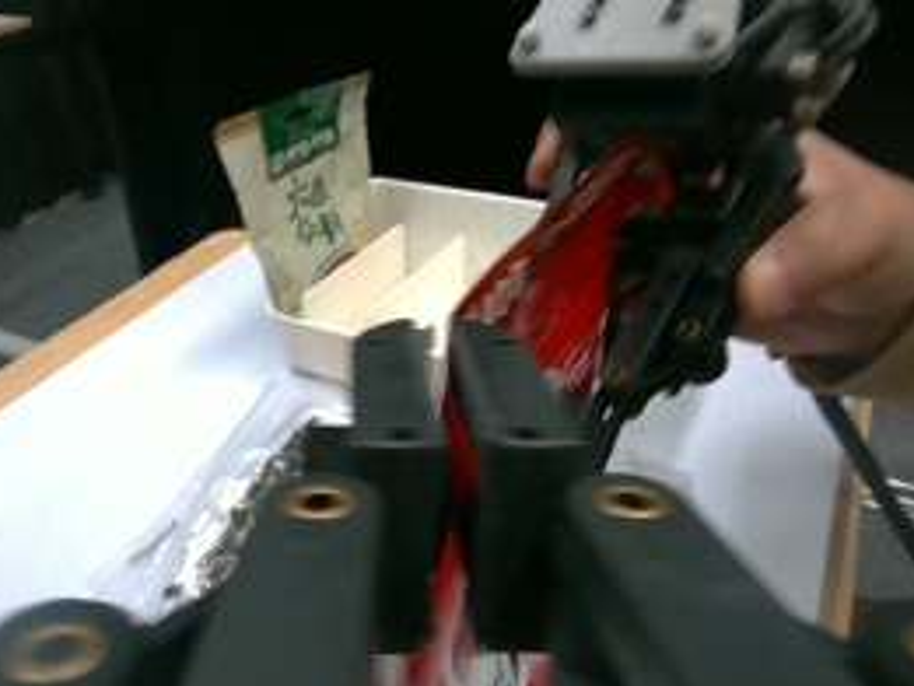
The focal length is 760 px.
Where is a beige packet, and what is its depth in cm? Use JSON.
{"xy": [292, 145], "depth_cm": 48.9}
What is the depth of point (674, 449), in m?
0.447
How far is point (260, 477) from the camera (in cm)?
43.0
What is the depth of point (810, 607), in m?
0.355
